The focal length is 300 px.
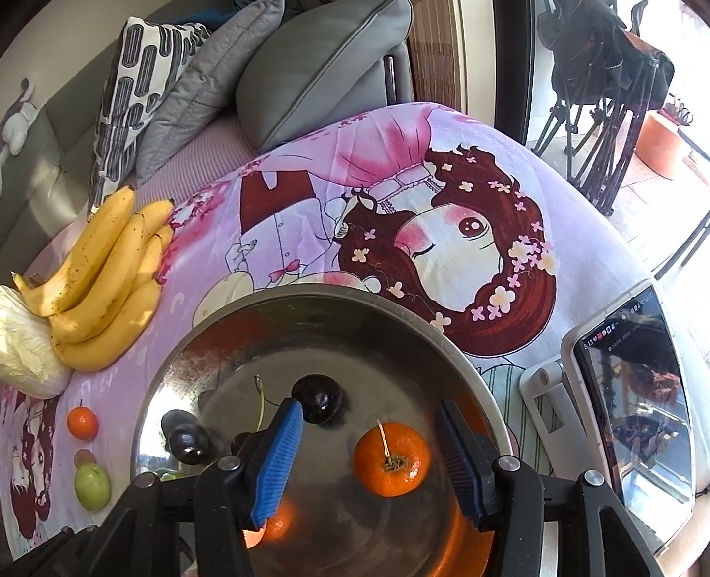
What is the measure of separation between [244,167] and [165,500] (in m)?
0.392

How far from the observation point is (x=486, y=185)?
0.233m

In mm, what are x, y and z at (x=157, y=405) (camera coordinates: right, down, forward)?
(-140, 76, 167)

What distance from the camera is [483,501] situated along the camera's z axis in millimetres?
57

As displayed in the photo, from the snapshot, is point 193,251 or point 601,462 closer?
point 601,462

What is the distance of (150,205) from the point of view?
0.869 feet

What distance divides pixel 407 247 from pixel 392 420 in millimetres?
118

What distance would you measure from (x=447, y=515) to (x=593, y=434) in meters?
0.084

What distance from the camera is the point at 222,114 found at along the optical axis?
49.0 centimetres

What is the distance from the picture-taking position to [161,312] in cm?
25.3

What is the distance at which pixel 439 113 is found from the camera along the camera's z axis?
335 millimetres

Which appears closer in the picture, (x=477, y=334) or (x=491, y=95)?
(x=477, y=334)

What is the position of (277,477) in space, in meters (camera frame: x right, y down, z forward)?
(-0.024, 0.055, 0.075)

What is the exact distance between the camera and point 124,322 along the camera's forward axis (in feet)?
0.773

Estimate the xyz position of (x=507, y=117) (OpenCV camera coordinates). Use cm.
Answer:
(39.6, -47.3, 64.4)

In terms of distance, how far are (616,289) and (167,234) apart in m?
0.438

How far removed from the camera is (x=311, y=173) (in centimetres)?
30.4

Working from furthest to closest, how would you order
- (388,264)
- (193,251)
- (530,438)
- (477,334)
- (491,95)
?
(491,95), (193,251), (388,264), (477,334), (530,438)

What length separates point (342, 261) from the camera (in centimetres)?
22.0

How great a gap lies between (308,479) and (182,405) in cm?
10.6

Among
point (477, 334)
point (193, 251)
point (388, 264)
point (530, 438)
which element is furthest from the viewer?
point (193, 251)

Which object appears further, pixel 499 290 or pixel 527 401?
pixel 499 290

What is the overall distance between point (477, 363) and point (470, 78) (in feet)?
2.334
